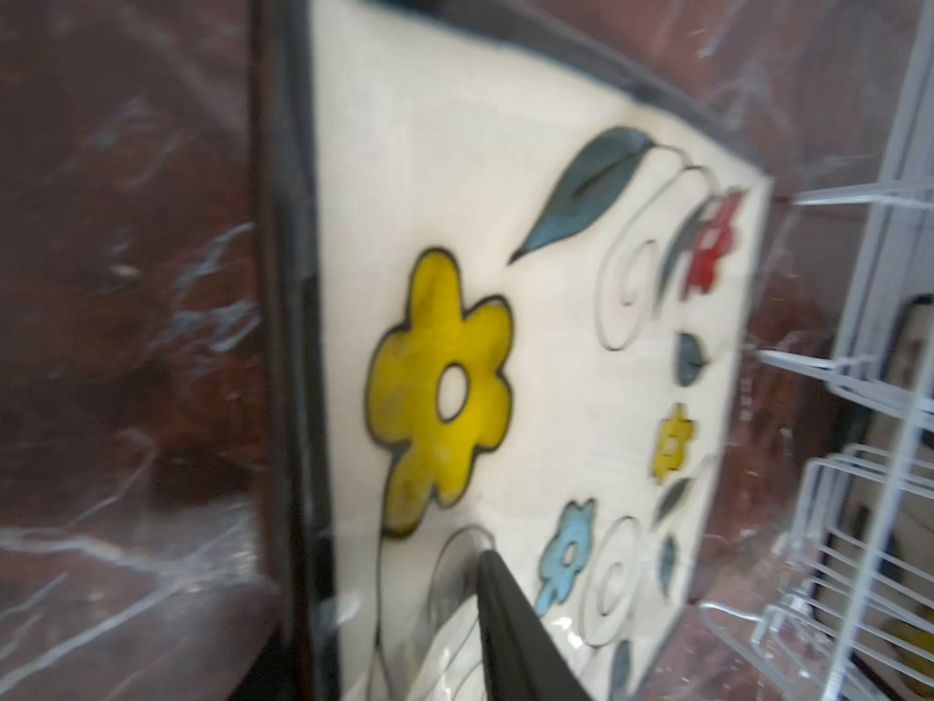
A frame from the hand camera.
Can you tell me how I should move the hand, sideways, vertically and forward or back, to get to the square cream flowered plate @ (551, 364) (cm)? Leave out the unit. Positive means right and down and forward.
(4.3, -3.2, 4.1)
